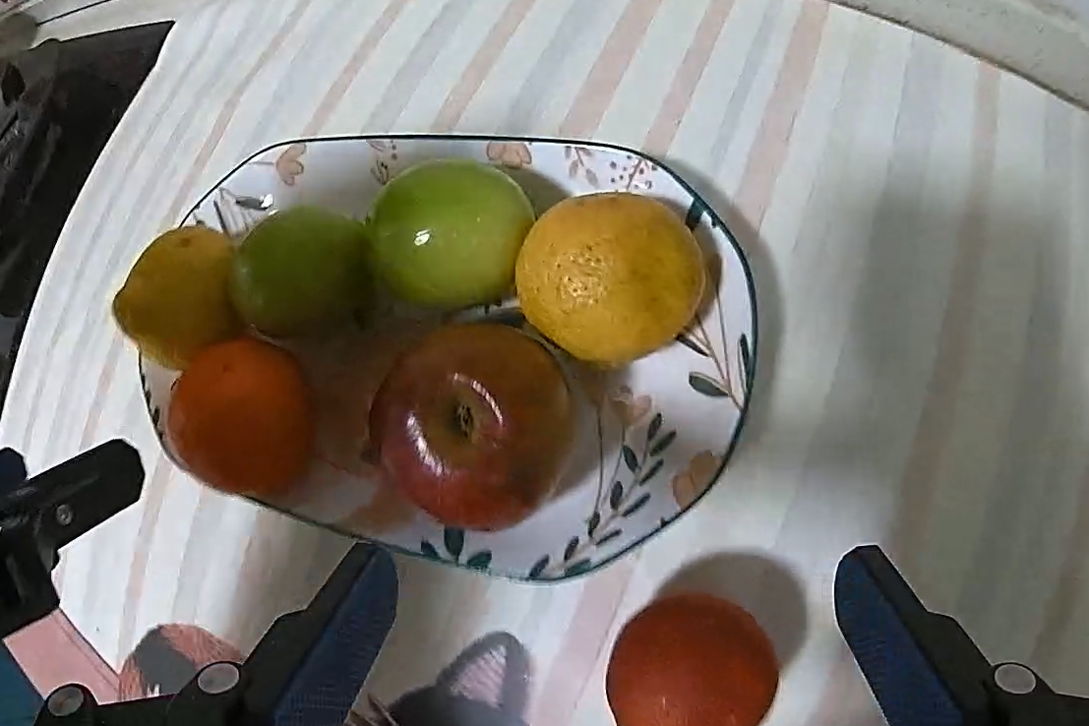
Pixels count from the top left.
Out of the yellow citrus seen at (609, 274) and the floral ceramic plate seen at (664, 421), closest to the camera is the yellow citrus.
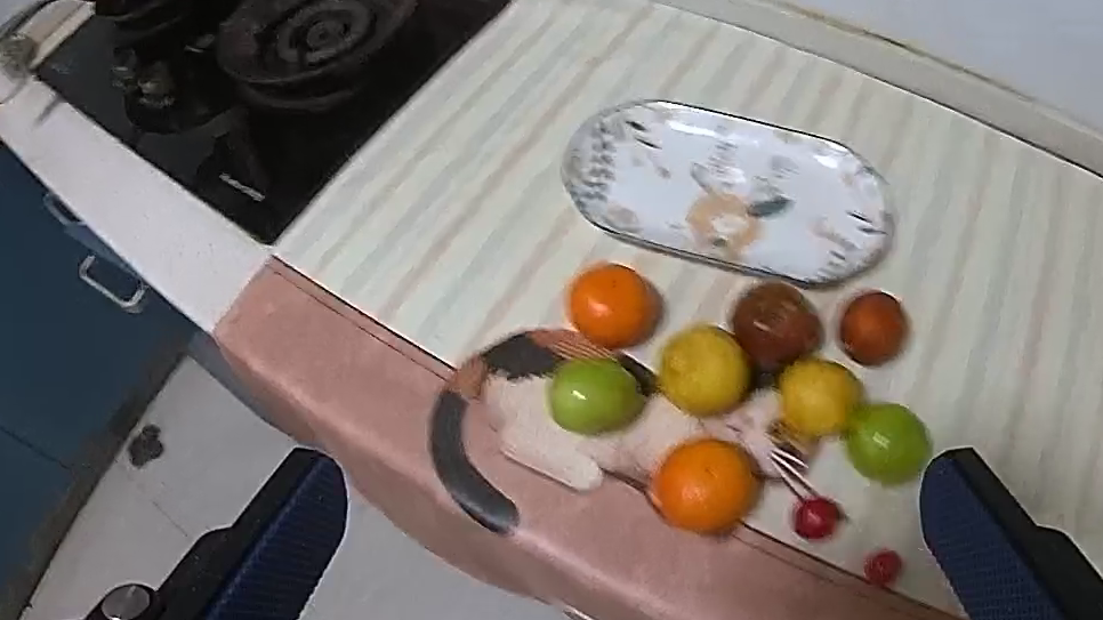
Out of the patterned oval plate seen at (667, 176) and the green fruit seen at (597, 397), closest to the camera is the green fruit.
